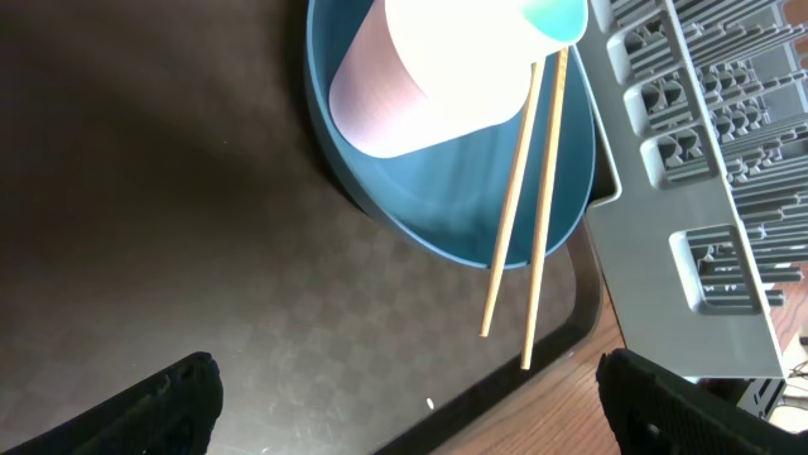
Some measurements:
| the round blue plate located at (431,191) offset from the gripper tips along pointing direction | 17 centimeters |
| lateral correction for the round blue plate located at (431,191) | right |
